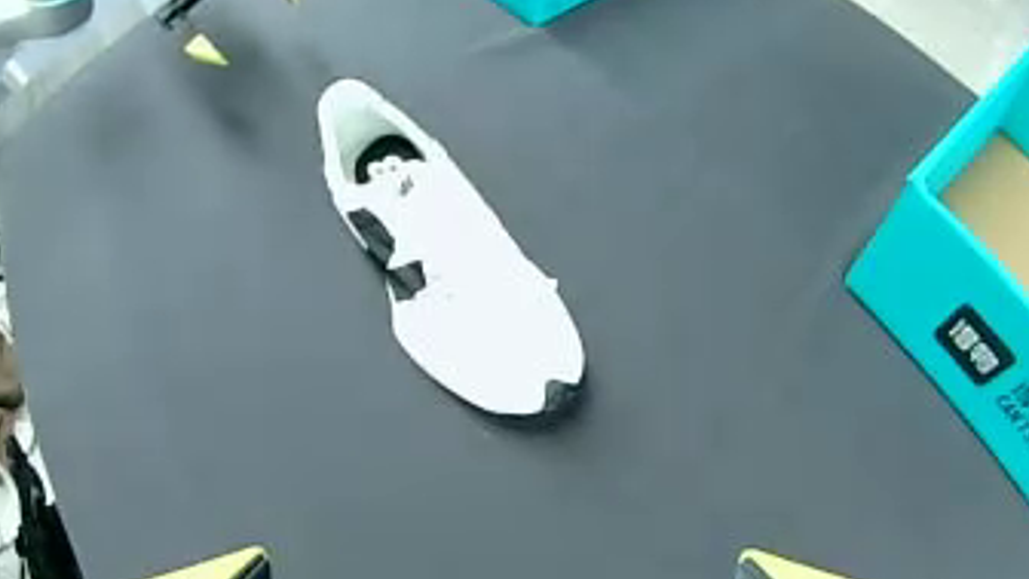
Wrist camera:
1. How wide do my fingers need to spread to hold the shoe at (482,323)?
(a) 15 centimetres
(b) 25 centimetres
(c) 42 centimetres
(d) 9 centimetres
(d) 9 centimetres
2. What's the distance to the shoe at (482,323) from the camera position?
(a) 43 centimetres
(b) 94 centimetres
(a) 43 centimetres
